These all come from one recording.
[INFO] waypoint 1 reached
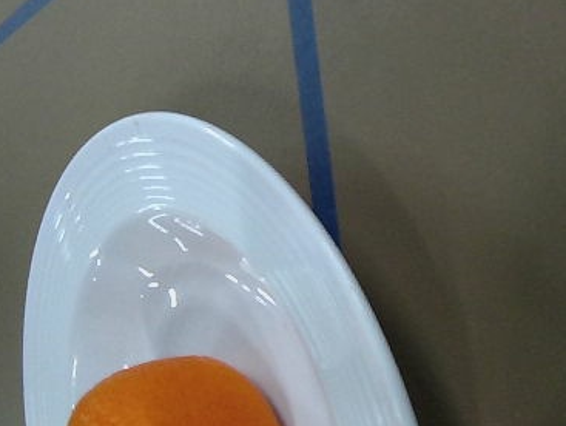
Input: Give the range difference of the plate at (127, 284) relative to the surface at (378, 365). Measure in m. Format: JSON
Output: {"answer_m": 0.102}
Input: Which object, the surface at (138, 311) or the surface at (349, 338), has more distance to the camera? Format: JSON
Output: {"answer": "surface at (138, 311)"}
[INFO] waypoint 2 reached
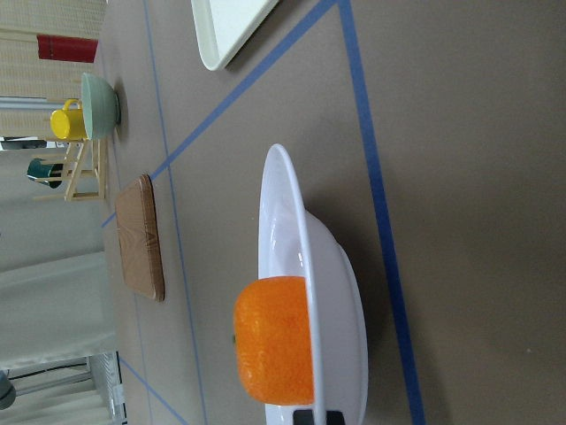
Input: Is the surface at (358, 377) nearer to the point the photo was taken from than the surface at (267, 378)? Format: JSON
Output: {"answer": true}
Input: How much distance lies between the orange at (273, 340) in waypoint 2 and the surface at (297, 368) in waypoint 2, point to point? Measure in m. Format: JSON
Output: {"answer_m": 0.017}
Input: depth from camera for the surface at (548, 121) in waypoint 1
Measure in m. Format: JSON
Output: {"answer_m": 0.154}
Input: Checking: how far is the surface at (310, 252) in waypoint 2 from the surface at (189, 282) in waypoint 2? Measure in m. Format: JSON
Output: {"answer_m": 0.414}
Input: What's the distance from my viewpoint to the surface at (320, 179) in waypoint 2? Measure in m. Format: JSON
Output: {"answer_m": 0.275}
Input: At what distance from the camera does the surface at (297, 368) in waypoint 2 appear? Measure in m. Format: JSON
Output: {"answer_m": 0.194}
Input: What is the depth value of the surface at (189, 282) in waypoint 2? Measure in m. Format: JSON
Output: {"answer_m": 0.554}
